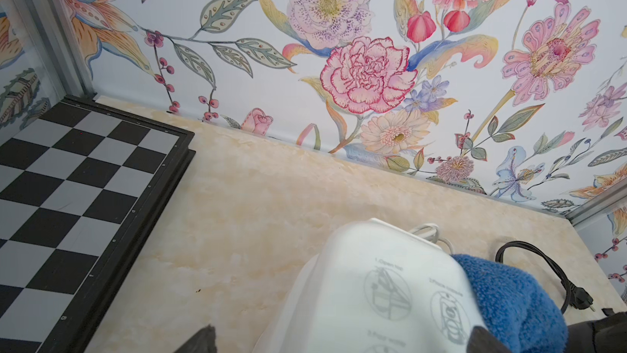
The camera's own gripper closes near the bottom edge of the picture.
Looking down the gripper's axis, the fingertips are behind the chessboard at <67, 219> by 15.8cm.
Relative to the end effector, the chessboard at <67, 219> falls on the left.
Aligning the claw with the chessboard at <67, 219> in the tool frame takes 27.7cm left and 4.7cm down.
